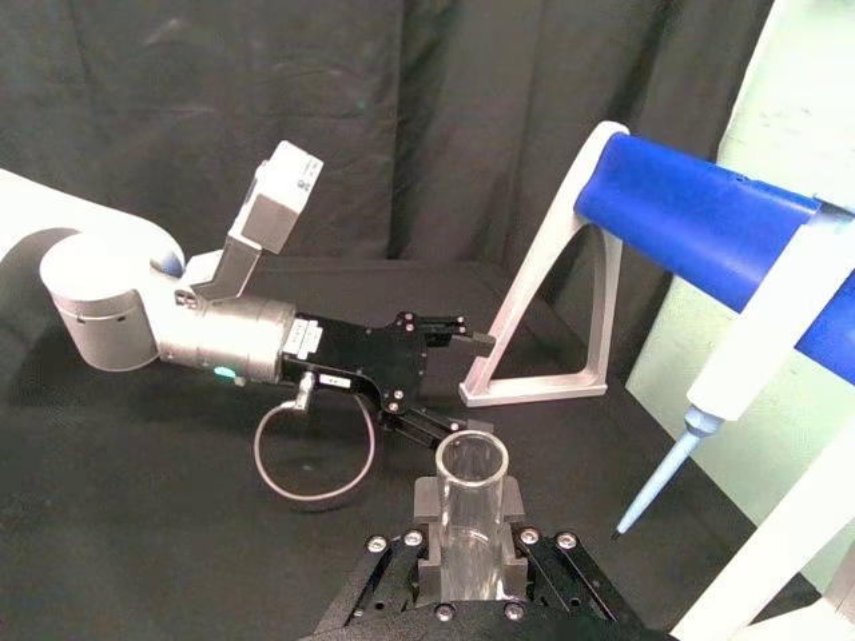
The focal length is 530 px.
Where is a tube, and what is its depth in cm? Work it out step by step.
Location: (470, 457)
Edges: (440, 515), (501, 515)
Span in pixels = 501 - 440 = 61 px
True span ~ 1.6 cm
Distance from the camera = focal length * true span / span in pixels = 530 * 1.6 / 61 = 13.9 cm
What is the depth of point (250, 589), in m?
0.331
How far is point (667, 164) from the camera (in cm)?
36.5
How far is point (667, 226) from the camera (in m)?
0.355
